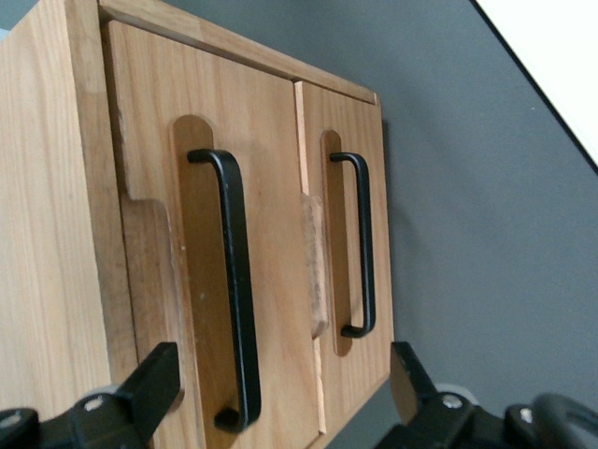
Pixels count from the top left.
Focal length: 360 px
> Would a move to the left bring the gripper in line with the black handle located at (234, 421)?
Yes.
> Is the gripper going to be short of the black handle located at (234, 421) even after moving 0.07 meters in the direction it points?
No.
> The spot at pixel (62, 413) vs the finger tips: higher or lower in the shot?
Lower.
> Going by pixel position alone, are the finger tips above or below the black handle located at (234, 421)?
Above.
